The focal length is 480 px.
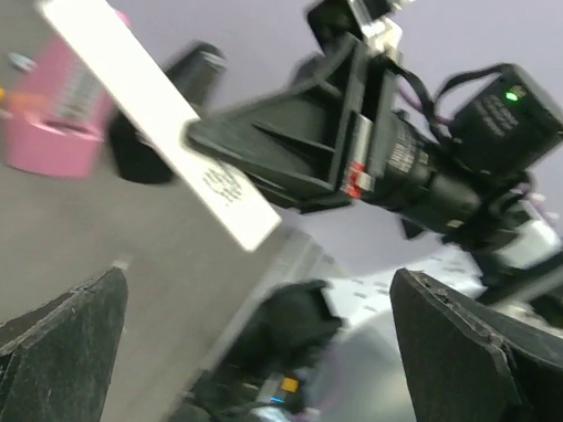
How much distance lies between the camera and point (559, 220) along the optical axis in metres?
0.68

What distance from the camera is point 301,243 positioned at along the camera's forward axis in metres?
0.83

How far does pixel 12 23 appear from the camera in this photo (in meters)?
0.68

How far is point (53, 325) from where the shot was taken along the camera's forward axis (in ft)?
0.32

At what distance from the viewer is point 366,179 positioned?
252 mm

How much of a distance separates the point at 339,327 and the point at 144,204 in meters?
0.31

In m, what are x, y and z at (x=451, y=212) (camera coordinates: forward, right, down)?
(0.318, 0.113, 0.001)

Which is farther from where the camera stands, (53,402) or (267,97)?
(267,97)

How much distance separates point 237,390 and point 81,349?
1.555 feet

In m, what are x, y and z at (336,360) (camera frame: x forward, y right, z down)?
(0.709, 0.082, 0.224)

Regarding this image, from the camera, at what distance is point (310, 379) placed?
65.0 centimetres

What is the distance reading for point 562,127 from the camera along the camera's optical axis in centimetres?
25.9

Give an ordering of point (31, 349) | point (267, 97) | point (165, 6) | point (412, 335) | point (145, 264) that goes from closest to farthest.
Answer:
point (31, 349), point (412, 335), point (267, 97), point (145, 264), point (165, 6)

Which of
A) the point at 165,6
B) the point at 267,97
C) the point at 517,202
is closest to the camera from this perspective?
the point at 267,97

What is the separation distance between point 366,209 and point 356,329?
1.065ft

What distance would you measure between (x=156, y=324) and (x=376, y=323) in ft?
0.82

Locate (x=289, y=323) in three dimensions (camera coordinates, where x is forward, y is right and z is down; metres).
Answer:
(0.498, 0.008, 0.118)

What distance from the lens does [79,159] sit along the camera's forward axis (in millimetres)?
571

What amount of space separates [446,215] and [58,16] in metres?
0.25

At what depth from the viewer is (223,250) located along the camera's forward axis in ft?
2.27

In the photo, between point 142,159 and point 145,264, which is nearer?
point 145,264

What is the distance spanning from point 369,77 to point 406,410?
62.5 cm
